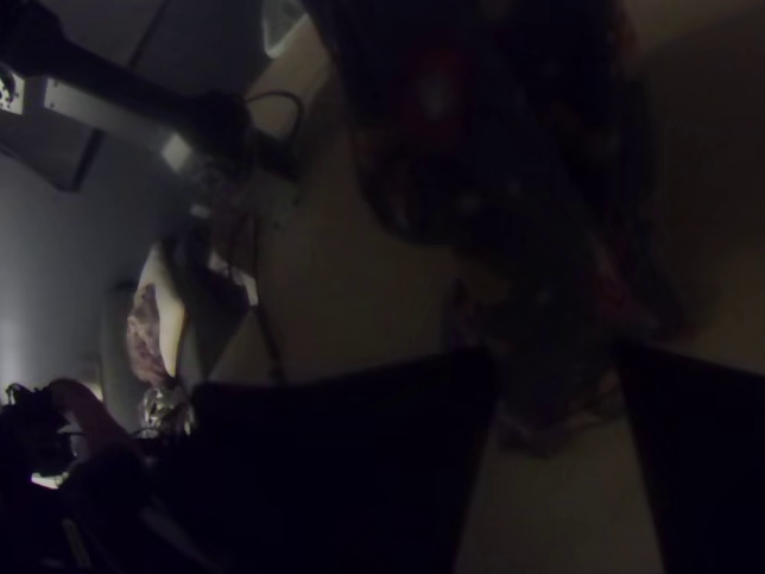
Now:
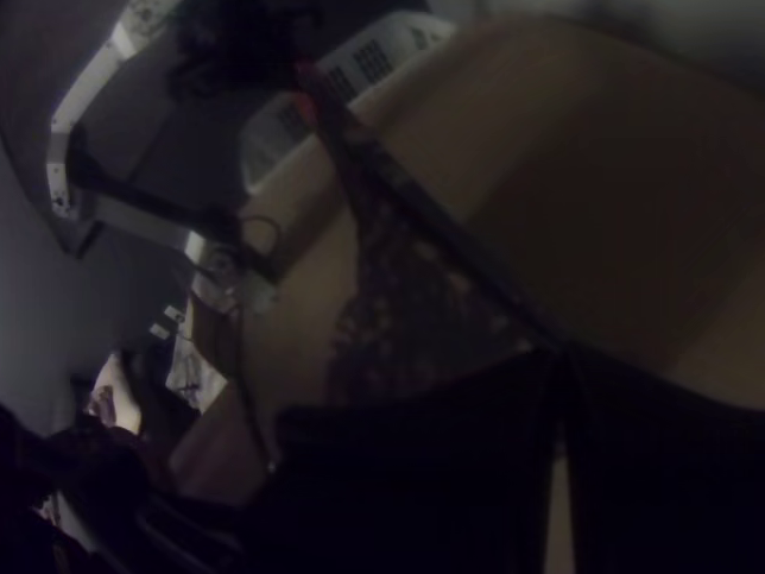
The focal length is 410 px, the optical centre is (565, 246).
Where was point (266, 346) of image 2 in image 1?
[288, 270]
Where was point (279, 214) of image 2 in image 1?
[301, 85]
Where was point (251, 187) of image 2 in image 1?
[271, 49]
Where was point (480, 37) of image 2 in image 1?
out of view
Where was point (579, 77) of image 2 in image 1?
out of view
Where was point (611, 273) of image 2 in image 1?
out of view
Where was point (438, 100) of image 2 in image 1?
out of view
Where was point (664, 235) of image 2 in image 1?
out of view
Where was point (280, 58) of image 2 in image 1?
out of view
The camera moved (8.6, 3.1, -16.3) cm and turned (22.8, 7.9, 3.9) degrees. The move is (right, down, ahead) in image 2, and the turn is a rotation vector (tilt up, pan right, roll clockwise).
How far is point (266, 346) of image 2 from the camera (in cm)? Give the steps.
Same point in image 1: (288, 270)
Lens distortion: too large to triangulate
Depth by eye: about 42.0 cm
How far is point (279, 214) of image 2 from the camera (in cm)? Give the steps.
Same point in image 1: (301, 85)
Lens distortion: too large to triangulate
Depth by eye: about 56.3 cm
